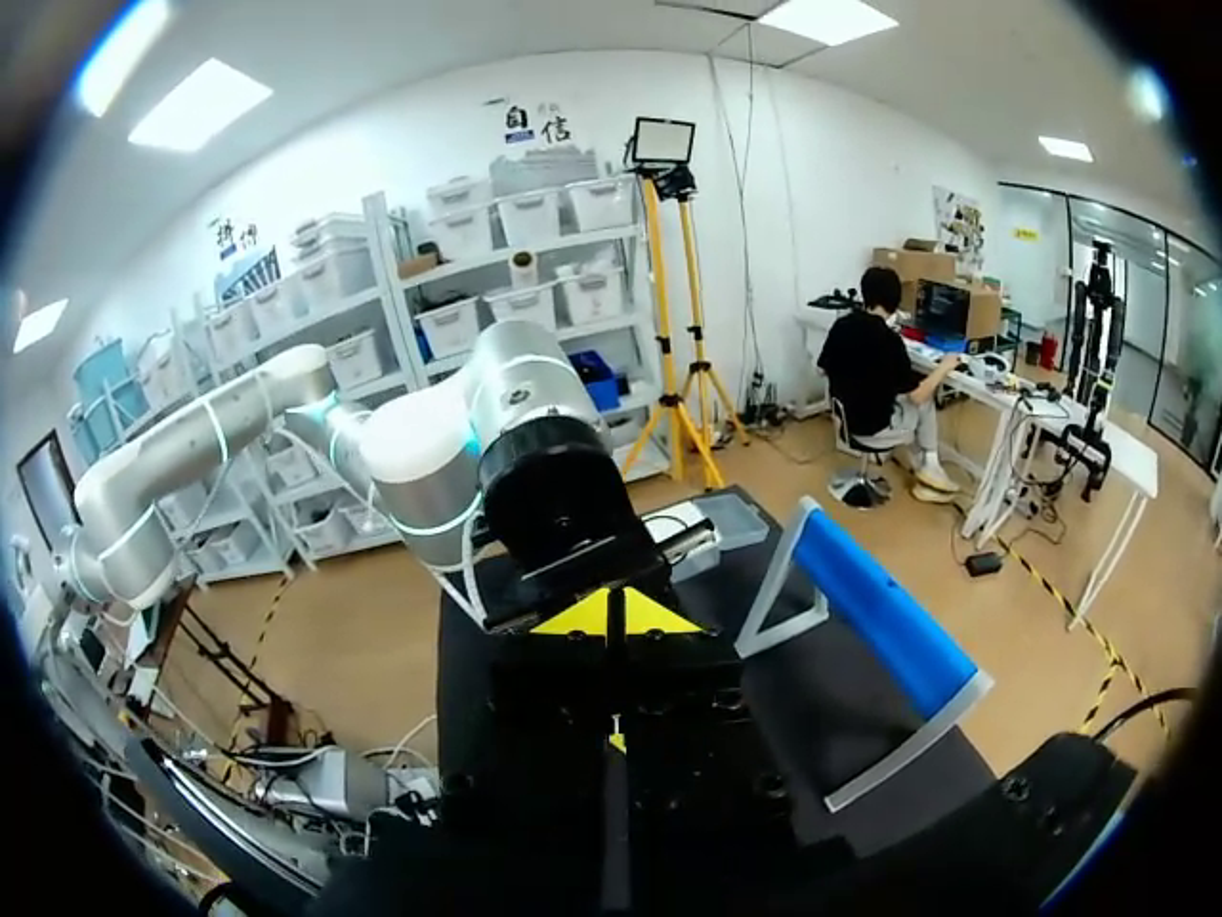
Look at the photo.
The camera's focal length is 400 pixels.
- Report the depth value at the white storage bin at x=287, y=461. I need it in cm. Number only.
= 166.8
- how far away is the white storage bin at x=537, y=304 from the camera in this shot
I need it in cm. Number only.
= 159.5
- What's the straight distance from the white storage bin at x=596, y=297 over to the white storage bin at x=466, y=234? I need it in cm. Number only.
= 66.7
